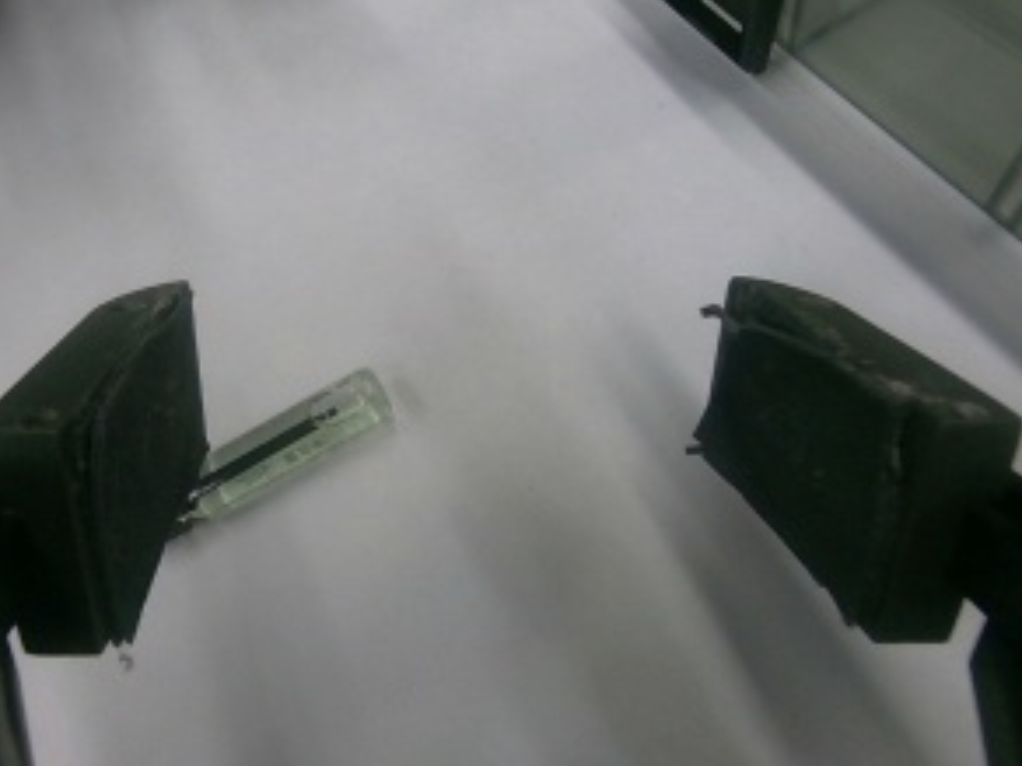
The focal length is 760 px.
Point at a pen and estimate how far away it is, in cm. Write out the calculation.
Location: (295, 438)
Edge pixels: (260, 424), (293, 482)
Size in the image = √((293 - 260)² + (482 - 424)²) = 67 px
Real size ≈ 1.2 cm
Depth = focal length · real size / size in the image = 760 · 1.2 / 67 = 13.6 cm
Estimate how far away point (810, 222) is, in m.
0.127
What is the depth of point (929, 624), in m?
0.070
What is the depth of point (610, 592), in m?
0.114
